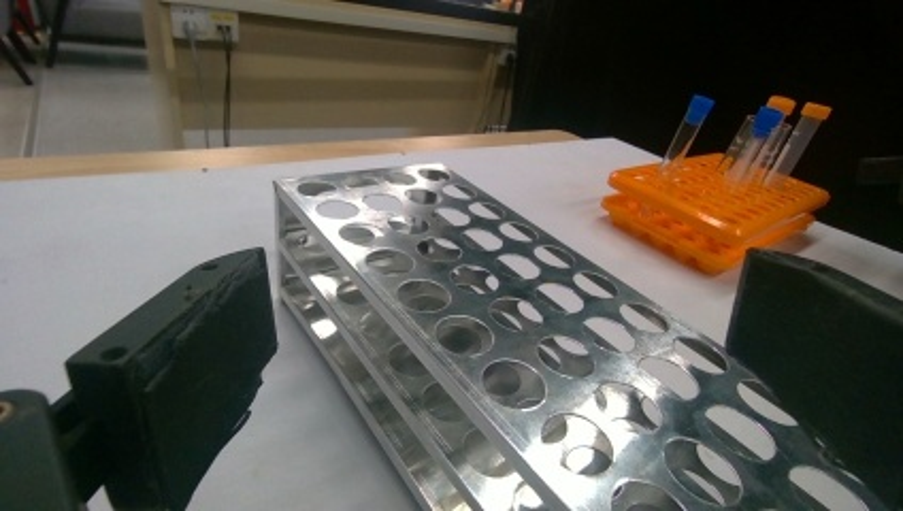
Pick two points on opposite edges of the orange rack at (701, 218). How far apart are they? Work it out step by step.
True span ≈ 17.5 cm
Edges: (609, 178), (787, 237)
Apparent span = sqrt((787 - 609)^2 + (237 - 178)^2) = 188 px
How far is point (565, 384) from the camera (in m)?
0.136
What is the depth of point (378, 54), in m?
1.621
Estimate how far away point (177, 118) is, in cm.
138.7
